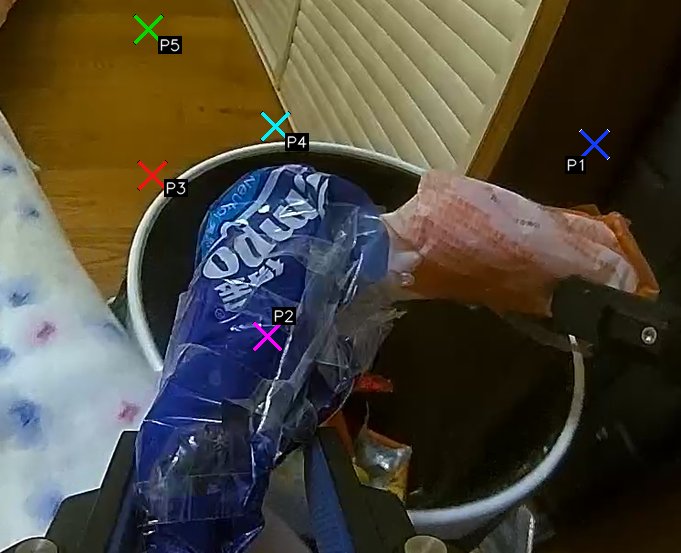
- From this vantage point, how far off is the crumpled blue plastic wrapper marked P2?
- 0.107 m.
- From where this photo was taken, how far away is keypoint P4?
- 1.203 m.
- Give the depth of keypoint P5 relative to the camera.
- 1.412 m.
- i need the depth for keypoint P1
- 0.537 m.
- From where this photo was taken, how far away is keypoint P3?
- 0.979 m.
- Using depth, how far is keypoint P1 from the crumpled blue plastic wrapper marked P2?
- 0.534 m.
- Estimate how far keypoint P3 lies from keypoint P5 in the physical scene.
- 0.687 m.
